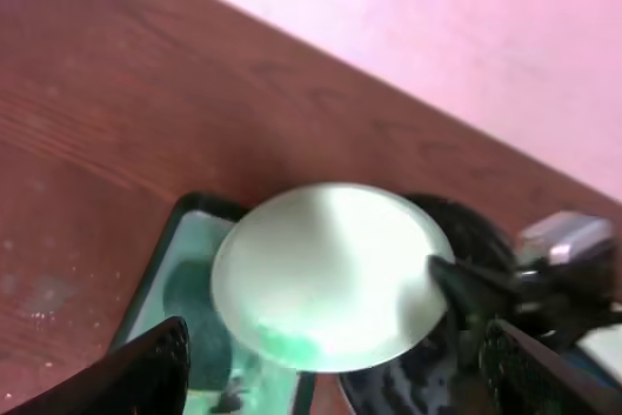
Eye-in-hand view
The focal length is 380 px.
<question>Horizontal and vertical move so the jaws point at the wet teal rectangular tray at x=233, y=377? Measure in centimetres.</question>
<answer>left: 10.1 cm, down: 24.5 cm</answer>
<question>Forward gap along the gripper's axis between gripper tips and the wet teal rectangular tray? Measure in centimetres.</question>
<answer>18.8 cm</answer>
